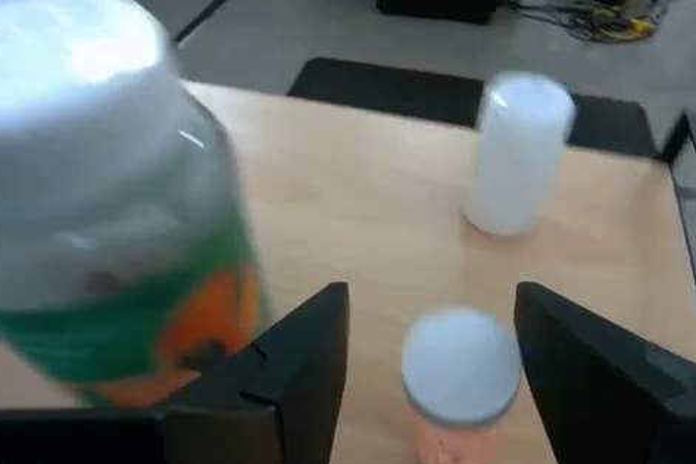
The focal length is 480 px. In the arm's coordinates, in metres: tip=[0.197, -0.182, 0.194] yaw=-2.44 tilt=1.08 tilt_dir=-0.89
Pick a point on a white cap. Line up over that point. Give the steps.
White cap: pixel (456, 405)
Going straight down, the gripper lands at: (442, 331)
Gap right in the image ≈ 0.003 m
Gap up in the image ≈ -0.018 m
Image right, in the arm's axes = (cos(yaw), sin(yaw)) = (cos(-2.44), sin(-2.44)) = (-0.764, -0.645)
Image up, in the arm's axes = (-sin(yaw), cos(yaw)) = (0.645, -0.764)
Move = gap right * image right + gap up * image up = 0.003 * (-0.764, -0.645) + (-0.018) * (0.645, -0.764) = (-0.014, 0.012) m
New position = tip + move = (0.197, -0.182) + (-0.014, 0.012) = (0.183, -0.170) m
Distance to move = sqrt((-0.014)^2 + 0.012^2) = 0.018 m
Lined up before moving (within 0.02 m)? 0.018 < 0.02, so yes
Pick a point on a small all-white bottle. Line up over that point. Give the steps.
Small all-white bottle: pixel (515, 152)
Going straight down, the gripper lands at: (442, 331)
Gap right in the image ≈ 0.033 m
Gap up in the image ≈ 0.079 m
Image right, in the arm's axes = (cos(yaw), sin(yaw)) = (cos(-2.44), sin(-2.44)) = (-0.764, -0.645)
Image up, in the arm's axes = (-sin(yaw), cos(yaw)) = (0.645, -0.764)
Move = gap right * image right + gap up * image up = 0.033 * (-0.764, -0.645) + 0.079 * (0.645, -0.764) = (0.026, -0.082) m
New position = tip + move = (0.197, -0.182) + (0.026, -0.082) = (0.223, -0.264) m
Distance to move = sqrt(0.026^2 + (-0.082)^2) = 0.086 m
Lined up before moving (within 0.02 m)? 0.086 >= 0.02, so no
